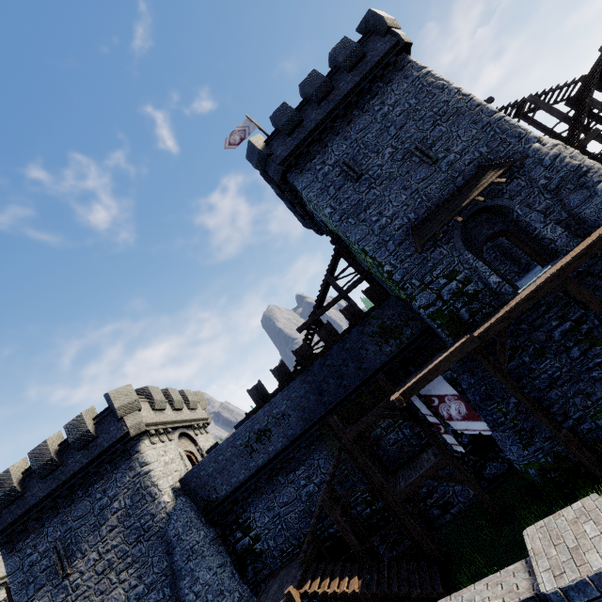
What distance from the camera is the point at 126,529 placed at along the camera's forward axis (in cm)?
1695

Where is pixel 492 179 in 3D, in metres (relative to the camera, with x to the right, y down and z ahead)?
(9.14, -5.82, 14.38)

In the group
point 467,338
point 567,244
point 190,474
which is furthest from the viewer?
point 190,474

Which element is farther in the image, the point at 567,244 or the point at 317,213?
the point at 317,213

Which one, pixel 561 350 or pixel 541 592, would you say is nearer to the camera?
pixel 541 592

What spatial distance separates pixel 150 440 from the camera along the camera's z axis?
1911 centimetres

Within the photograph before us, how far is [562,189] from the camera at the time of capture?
1380 centimetres

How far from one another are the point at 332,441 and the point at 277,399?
3.97 meters

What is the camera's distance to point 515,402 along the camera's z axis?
484 inches

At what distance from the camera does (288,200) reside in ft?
77.6

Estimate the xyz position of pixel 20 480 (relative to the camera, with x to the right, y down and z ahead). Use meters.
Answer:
(-16.81, 10.72, 18.02)

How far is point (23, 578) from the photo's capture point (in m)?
16.8

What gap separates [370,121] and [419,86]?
3.14 meters

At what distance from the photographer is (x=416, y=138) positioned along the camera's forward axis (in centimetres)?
1659

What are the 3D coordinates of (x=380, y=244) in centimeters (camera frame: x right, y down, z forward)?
(432, -309, 1634)

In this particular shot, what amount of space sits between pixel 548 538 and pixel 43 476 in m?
24.2

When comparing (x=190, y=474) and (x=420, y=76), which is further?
(x=190, y=474)

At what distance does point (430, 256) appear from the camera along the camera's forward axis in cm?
1539

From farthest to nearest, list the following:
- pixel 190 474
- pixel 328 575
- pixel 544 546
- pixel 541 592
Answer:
pixel 190 474 > pixel 328 575 > pixel 544 546 > pixel 541 592

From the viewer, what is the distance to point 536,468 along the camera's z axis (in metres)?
11.6

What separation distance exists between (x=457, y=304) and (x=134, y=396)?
64.5 ft

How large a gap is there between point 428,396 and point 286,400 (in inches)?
346

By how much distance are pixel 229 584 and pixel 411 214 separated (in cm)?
2141
